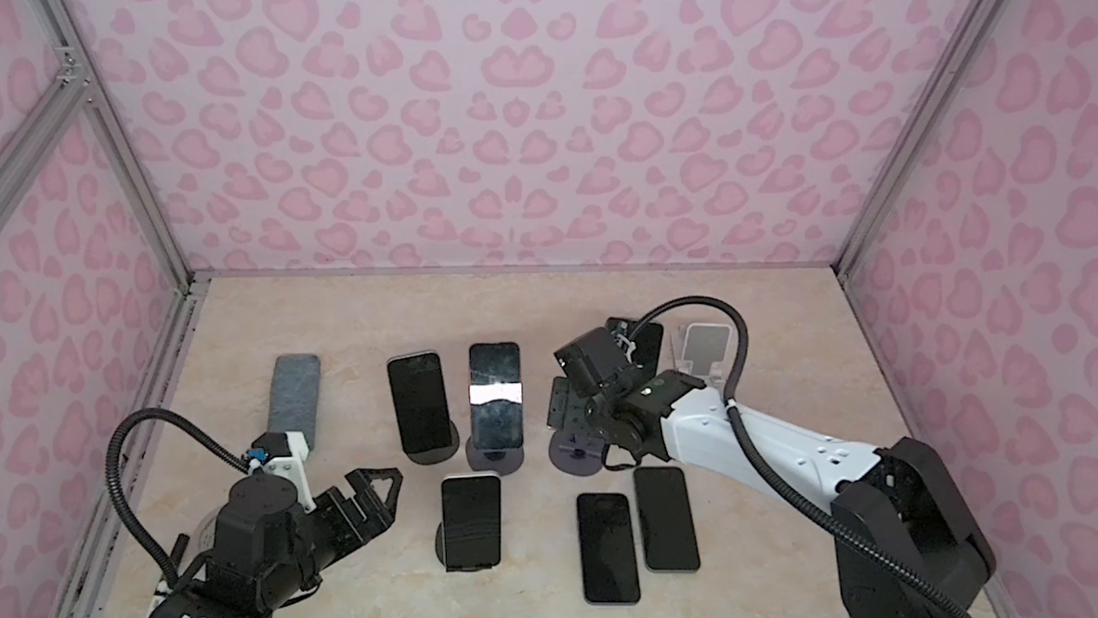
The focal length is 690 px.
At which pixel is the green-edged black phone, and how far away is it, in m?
(662, 493), 0.948 m
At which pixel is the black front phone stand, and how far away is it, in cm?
(448, 568), 86.1 cm
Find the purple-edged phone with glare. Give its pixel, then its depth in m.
(496, 391), 0.944 m
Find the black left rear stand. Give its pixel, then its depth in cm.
(435, 455), 100.2 cm
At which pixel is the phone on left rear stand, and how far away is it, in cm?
(418, 385), 91.3 cm
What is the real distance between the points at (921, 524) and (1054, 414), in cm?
49.2
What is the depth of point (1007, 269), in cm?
91.9
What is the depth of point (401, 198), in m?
1.147
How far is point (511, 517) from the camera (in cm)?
94.0
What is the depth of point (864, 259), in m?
1.222
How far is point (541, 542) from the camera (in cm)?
91.9
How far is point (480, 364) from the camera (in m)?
0.934
